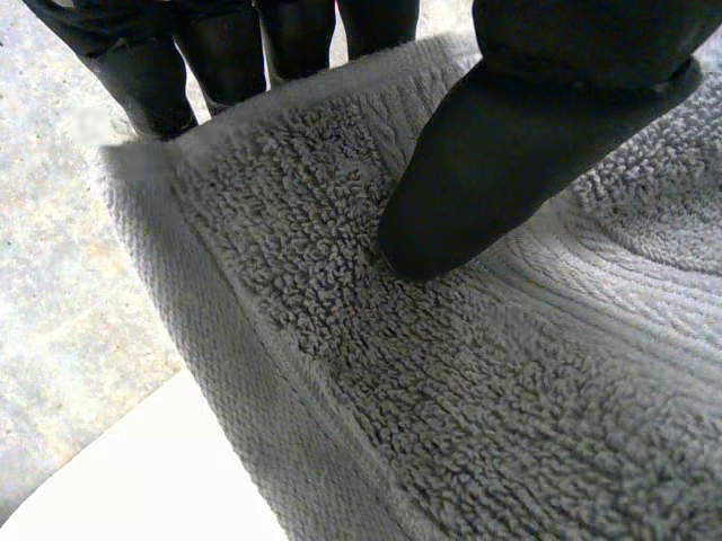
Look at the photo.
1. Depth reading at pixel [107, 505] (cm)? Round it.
38
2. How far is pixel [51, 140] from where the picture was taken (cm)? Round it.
46
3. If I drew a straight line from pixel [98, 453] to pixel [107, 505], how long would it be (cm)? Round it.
11
